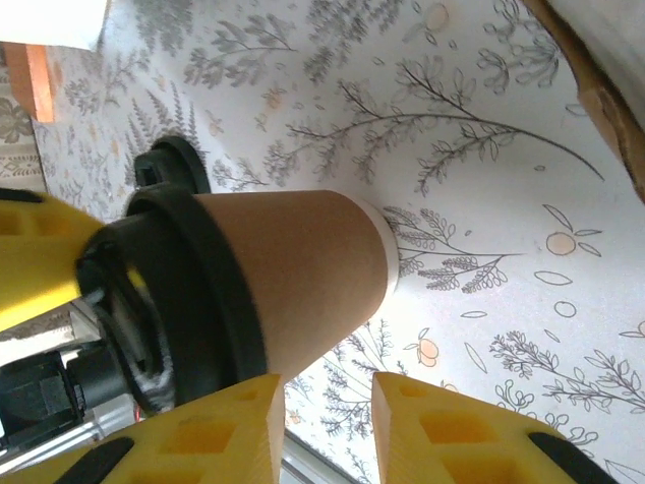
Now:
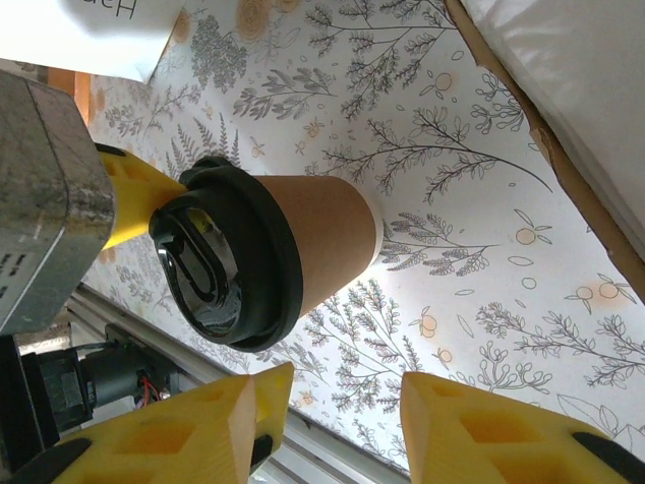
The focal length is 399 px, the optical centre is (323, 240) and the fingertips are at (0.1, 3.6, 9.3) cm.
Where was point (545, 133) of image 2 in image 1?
[609, 97]
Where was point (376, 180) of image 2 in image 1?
[354, 163]
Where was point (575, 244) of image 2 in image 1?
[637, 258]
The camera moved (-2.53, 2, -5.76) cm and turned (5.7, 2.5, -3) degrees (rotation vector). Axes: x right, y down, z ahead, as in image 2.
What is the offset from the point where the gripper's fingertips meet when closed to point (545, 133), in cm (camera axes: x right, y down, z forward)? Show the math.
Match in image 1: (609, 97)
Lens distortion: small
With the camera's turn undone = (609, 97) rotated by (-5.7, -2.5, 3) degrees = (582, 158)
Parallax in x = 582 - 545 = 37 px
Pixels from centre = 582 - 323 = 259 px
Depth = (focal length * move right - pixels from centre * move ahead) / parallax = (399 * (-2.53) - 259 * (-5.76)) / 37 = (-1009.47 - (-1491.84)) / 37 = 482.37 / 37 = 13.0 cm
Right of the camera = (x - centre x) * depth / focal length = (545 - 323) * 13.0 / 399 = 7.2 cm
Down from the camera = (y - centre y) * depth / focal length = (133 - 240) * 13.0 / 399 = -3.5 cm
From the fingertips = (right, down, depth) - fingertips = (7.2, -3.5, 13.0) - (0.1, 3.6, 9.3) = (7.1, -7.1, 3.7) cm
Would closing now pinch that exact spot? no
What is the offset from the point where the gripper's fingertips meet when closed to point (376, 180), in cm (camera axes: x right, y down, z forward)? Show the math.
Match in image 1: (354, 163)
Lens distortion: small
With the camera's turn undone = (354, 163) rotated by (-5.7, -2.5, 3) degrees = (339, 205)
Parallax in x = 339 - 376 = -37 px
Pixels from centre = 339 - 323 = 16 px
Depth = (focal length * move right - pixels from centre * move ahead) / parallax = (399 * (-2.53) - 16 * (-5.76)) / (-37) = (-1009.47 - (-92.16)) / (-37) = -917.31 / (-37) = 24.8 cm
Right of the camera = (x - centre x) * depth / focal length = (376 - 323) * 24.8 / 399 = 3.3 cm
Down from the camera = (y - centre y) * depth / focal length = (180 - 240) * 24.8 / 399 = -3.7 cm
From the fingertips = (right, down, depth) - fingertips = (3.3, -3.7, 24.8) - (0.1, 3.6, 9.3) = (3.2, -7.3, 15.5) cm
Would closing now pinch that exact spot? no
